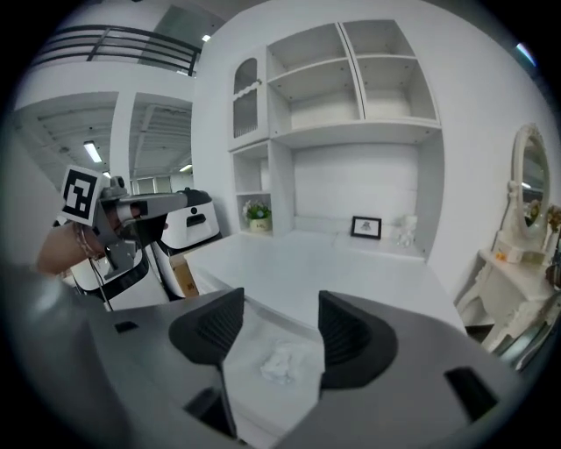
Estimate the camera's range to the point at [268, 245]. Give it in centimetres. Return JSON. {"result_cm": 62.6}
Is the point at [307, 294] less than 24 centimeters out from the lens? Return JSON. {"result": false}
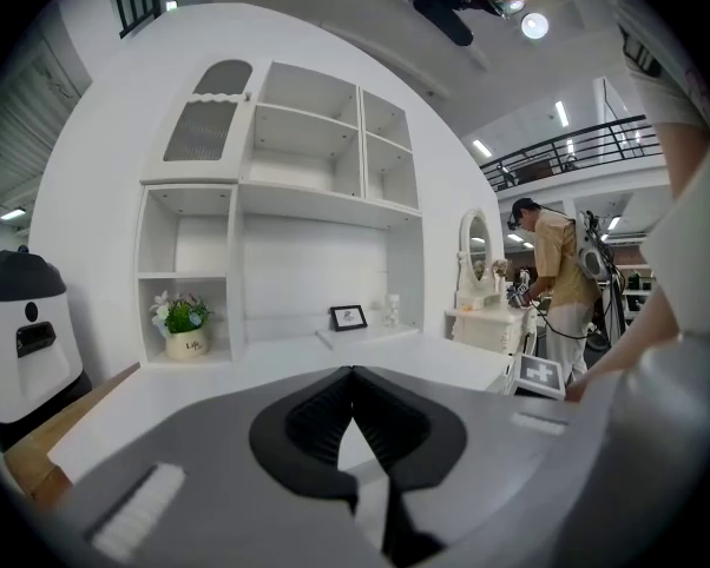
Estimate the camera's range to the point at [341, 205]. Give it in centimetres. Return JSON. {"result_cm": 60.5}
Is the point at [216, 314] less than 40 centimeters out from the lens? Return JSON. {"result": false}
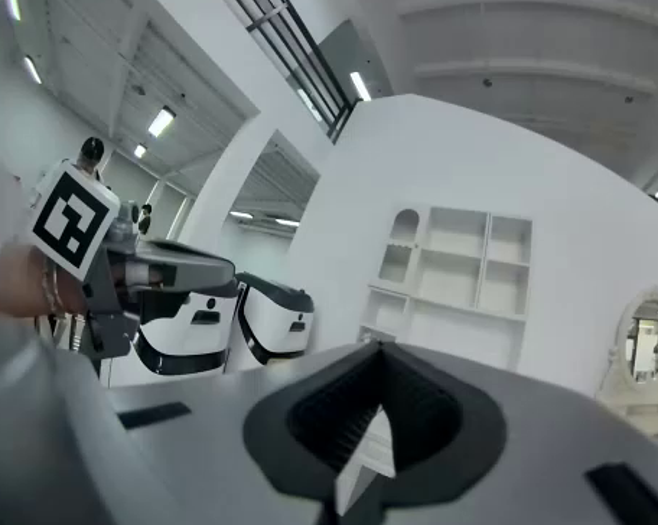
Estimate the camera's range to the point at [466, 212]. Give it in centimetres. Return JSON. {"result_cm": 119.4}
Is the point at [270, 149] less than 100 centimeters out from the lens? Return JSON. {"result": false}
